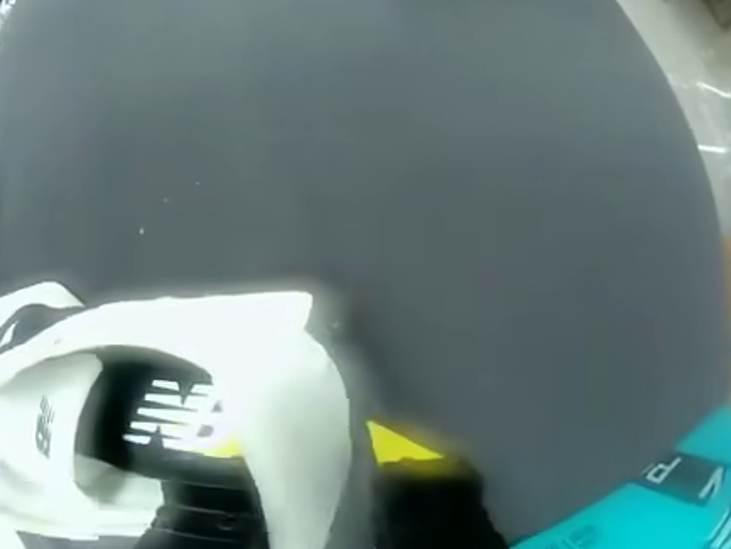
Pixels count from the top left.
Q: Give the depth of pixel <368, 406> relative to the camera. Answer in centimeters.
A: 16.9 cm
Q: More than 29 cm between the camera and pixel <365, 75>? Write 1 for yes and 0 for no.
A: 0
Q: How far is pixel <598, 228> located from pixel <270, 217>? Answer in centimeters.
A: 19.9 cm
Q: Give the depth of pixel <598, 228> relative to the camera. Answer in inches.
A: 7.6 in
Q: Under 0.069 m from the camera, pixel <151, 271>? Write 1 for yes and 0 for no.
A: 0
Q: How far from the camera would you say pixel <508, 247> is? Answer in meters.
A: 0.185 m
